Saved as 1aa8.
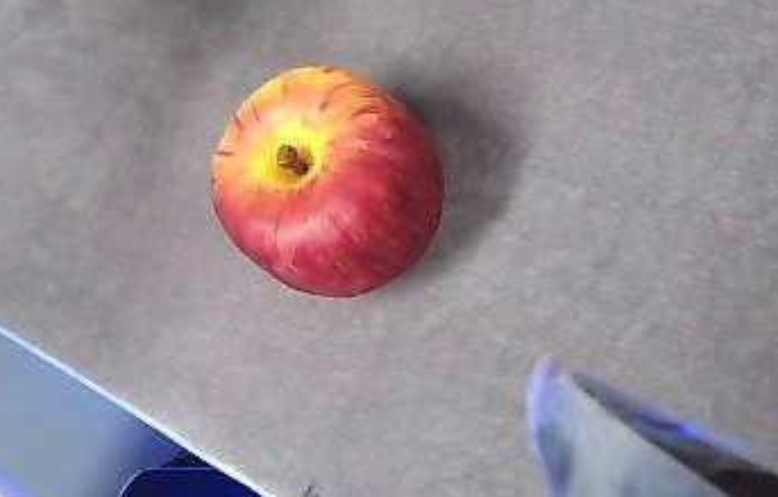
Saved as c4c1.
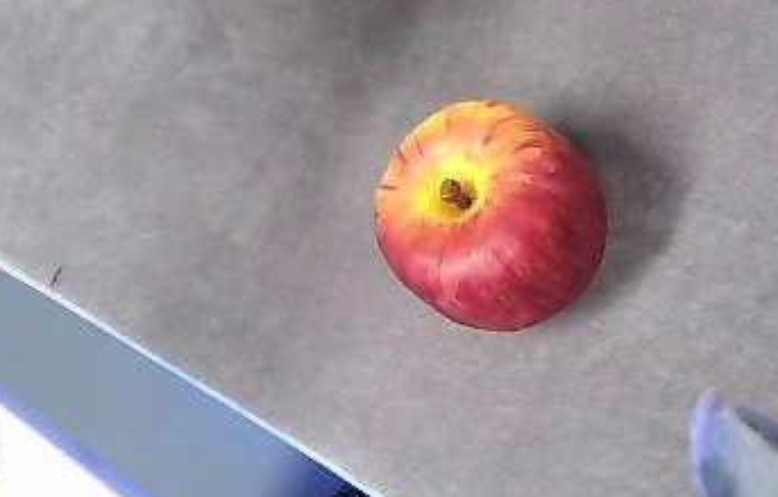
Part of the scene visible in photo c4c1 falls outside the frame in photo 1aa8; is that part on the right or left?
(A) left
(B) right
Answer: (A)
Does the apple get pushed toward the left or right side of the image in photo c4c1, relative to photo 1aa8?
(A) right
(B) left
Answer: (A)
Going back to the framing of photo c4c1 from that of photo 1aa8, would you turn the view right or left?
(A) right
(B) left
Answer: (B)
